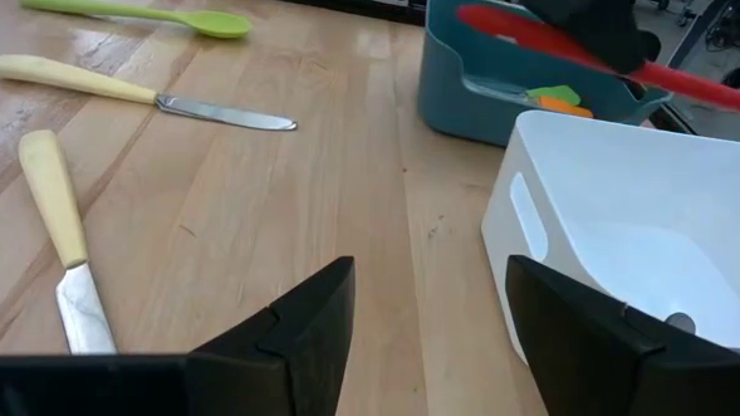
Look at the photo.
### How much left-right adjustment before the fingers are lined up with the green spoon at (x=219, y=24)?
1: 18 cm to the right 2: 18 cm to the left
2

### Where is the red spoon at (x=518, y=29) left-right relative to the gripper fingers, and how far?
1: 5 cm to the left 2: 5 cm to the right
2

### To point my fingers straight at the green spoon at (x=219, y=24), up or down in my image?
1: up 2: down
1

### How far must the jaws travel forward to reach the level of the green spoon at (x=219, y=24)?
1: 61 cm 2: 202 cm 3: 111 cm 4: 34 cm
4

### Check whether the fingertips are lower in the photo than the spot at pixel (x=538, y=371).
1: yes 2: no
2

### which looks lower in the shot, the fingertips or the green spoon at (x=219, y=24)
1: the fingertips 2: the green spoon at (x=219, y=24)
1

